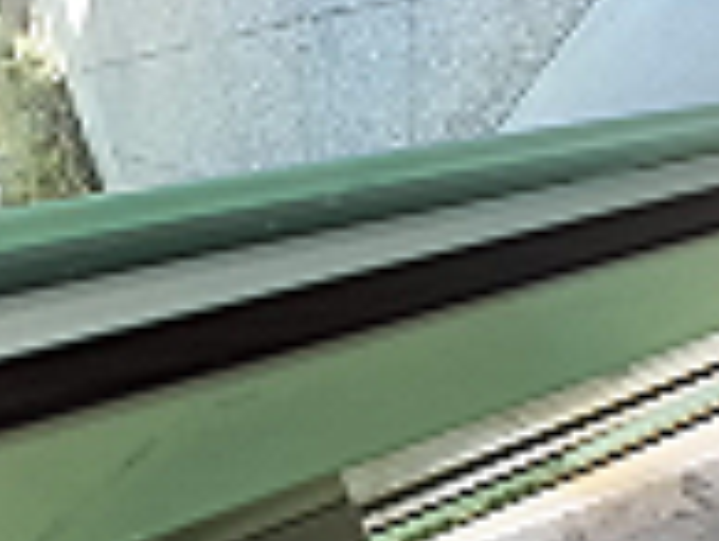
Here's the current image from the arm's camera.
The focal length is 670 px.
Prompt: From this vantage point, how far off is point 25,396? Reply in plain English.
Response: Seen from the camera, point 25,396 lies at a depth of 142mm.

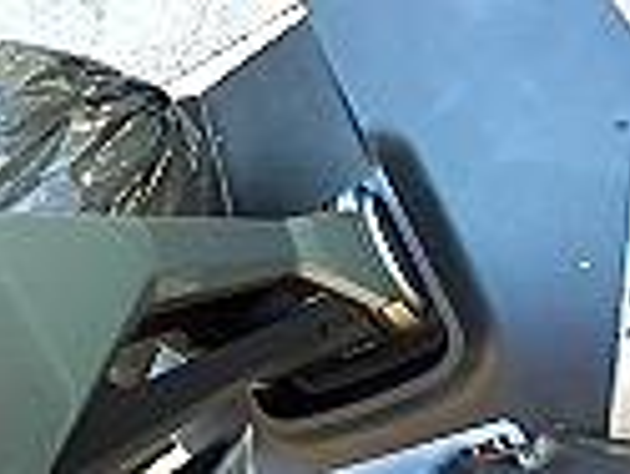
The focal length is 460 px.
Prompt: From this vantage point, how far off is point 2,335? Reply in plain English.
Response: Seen from the camera, point 2,335 lies at a depth of 116mm.

